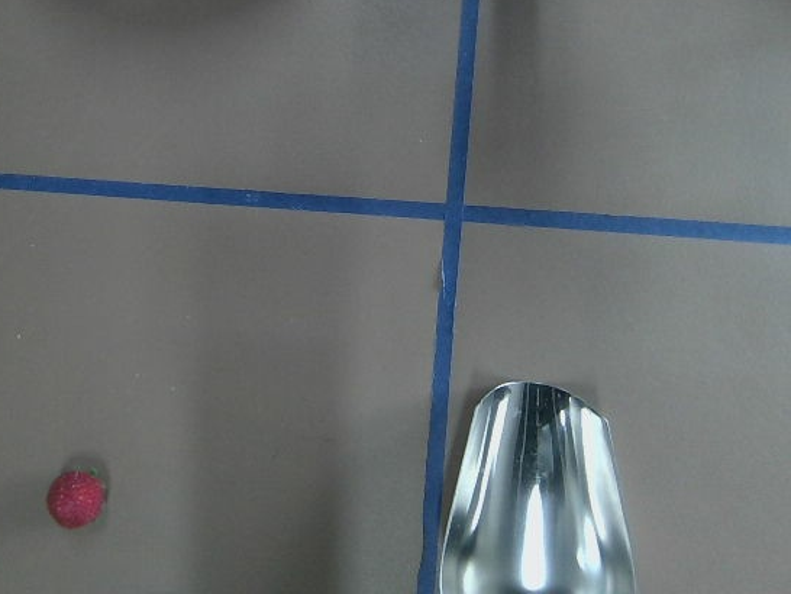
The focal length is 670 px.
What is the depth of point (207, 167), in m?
0.408
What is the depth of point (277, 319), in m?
0.398
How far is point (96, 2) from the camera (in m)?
0.422
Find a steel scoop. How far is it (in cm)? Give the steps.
Location: (535, 525)
Endpoints: (457, 488), (617, 488)
Size in the image = 617 - 457 = 160 px
Actual size ≈ 8.5 cm
Depth = focal length · actual size / size in the image = 670 · 8.5 / 160 = 35.6 cm
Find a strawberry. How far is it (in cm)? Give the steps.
Location: (77, 493)
Endpoints: (47, 499), (105, 499)
Size in the image = 105 - 47 = 58 px
Actual size ≈ 3.1 cm
Depth = focal length · actual size / size in the image = 670 · 3.1 / 58 = 35.8 cm
